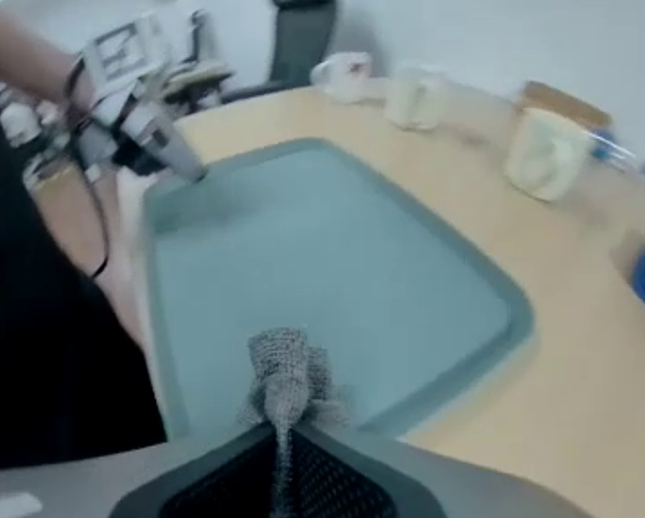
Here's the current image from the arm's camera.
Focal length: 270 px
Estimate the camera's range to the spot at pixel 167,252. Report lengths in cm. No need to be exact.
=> 22 cm.
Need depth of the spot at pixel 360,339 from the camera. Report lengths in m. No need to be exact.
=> 0.17 m.
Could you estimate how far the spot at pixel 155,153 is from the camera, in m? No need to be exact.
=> 0.25 m.
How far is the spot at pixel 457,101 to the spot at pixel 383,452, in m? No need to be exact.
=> 0.76 m.
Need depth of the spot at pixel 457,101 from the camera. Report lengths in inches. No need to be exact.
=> 24 in.
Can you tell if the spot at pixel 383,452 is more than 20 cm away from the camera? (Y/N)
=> N.
